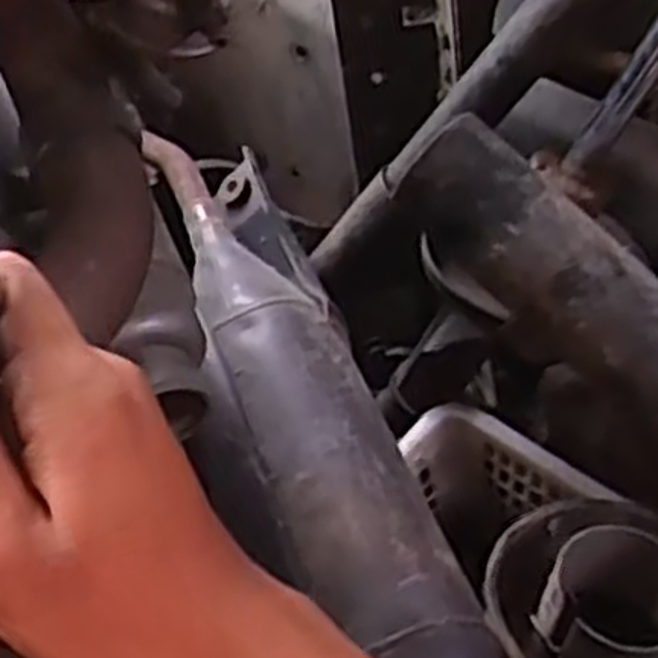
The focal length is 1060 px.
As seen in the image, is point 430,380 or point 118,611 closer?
point 118,611

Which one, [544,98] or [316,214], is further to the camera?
[316,214]

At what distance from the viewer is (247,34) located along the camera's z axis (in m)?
1.005

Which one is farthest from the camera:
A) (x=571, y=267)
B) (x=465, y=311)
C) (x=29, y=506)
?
(x=465, y=311)

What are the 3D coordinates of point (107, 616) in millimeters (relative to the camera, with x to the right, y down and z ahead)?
(-56, 73, 270)

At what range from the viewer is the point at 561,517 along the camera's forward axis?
2.114 feet

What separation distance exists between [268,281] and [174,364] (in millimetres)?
250

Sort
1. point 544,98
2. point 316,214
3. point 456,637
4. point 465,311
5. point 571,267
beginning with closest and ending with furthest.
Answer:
point 456,637 → point 571,267 → point 465,311 → point 544,98 → point 316,214

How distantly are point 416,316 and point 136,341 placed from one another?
48.4 cm

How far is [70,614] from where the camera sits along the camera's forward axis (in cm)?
26.8

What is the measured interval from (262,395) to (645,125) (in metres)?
0.334

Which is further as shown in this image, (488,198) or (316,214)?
(316,214)

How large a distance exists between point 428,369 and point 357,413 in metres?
0.231

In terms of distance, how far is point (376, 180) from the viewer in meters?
0.745

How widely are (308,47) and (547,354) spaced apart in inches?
17.37

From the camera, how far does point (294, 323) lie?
0.685 meters

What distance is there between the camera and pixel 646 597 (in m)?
0.622

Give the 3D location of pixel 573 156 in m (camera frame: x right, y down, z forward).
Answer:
(0.157, -0.111, 0.676)

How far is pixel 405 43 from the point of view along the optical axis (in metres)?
0.787

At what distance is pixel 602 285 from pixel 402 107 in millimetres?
265

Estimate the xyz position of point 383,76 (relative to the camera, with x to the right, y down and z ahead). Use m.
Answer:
(0.041, -0.191, 0.797)

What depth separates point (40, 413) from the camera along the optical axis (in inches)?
10.52

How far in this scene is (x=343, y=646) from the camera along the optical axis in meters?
0.306
